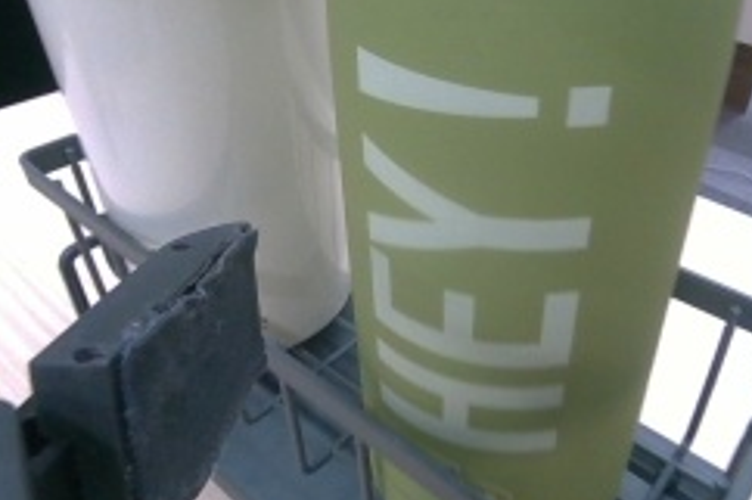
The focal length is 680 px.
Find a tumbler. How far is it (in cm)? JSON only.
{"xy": [188, 38], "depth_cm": 16.0}
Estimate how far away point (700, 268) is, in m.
0.350
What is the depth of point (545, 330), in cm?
11.9
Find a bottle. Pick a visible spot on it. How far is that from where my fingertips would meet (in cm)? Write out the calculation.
Where the fingertips would meet: at (509, 250), depth ≈ 11.2 cm
Bottle: at (529, 150), depth ≈ 10.0 cm
Ahead = object depth - fingertip depth = 10.0 - 11.2 = -1.2 cm
Right of the fingertips ≈ 0.2 cm
Down from the fingertips ≈ -1.5 cm
Total distance = √(ahead² + right² + down²) = √((-1.2)² + 0.2² + (-1.5)²) = 1.9 cm
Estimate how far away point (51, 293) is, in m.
0.314
